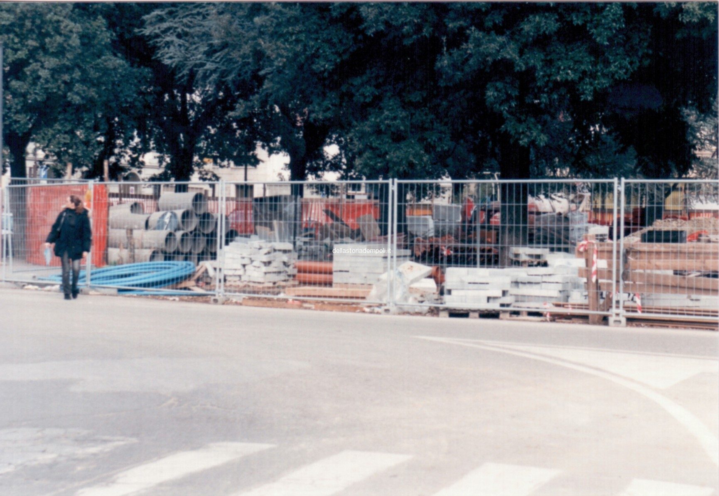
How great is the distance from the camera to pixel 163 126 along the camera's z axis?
35.0 metres

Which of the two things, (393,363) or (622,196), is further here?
(622,196)

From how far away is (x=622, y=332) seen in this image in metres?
12.3

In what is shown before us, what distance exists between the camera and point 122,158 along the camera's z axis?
121 feet

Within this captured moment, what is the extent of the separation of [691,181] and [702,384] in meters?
5.02

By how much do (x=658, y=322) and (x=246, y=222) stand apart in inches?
297

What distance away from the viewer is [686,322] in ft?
42.4

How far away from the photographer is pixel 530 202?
1505 cm

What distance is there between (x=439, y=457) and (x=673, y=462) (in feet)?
4.87

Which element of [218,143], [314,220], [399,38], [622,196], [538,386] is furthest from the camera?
[218,143]

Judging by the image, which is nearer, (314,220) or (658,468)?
(658,468)

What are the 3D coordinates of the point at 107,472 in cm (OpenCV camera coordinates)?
(-153, 136, 523)

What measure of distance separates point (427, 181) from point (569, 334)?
3767 mm

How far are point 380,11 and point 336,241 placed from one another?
5.48 meters

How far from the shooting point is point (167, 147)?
36594 millimetres

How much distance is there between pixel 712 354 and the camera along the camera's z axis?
10180 millimetres

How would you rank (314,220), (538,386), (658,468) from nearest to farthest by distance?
1. (658,468)
2. (538,386)
3. (314,220)

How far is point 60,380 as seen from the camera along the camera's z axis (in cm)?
809

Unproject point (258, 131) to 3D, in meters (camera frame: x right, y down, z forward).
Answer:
(-4.18, -4.82, 35.56)

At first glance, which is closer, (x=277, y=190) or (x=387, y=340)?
(x=387, y=340)

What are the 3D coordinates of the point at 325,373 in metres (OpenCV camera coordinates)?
(-0.34, 1.24, 8.53)

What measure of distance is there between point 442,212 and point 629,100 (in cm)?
775

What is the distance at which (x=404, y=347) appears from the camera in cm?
1042
